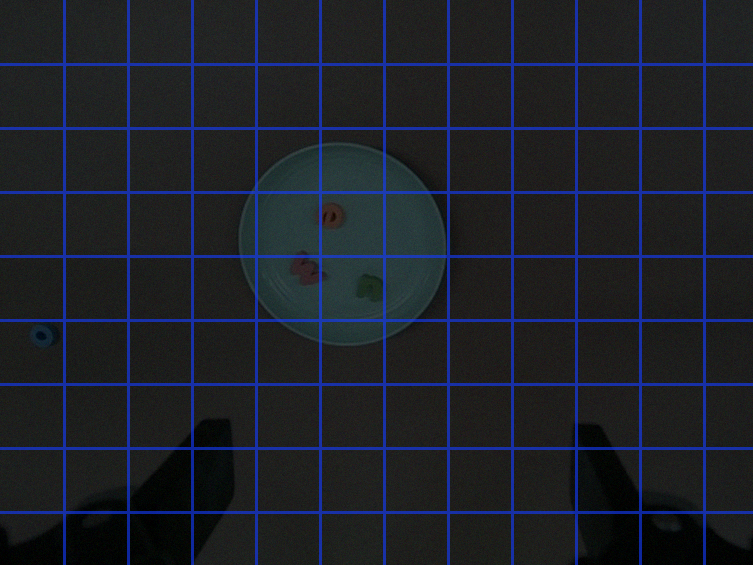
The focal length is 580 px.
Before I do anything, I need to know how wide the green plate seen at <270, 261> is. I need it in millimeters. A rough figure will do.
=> 199
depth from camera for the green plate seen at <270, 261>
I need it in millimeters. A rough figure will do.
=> 568
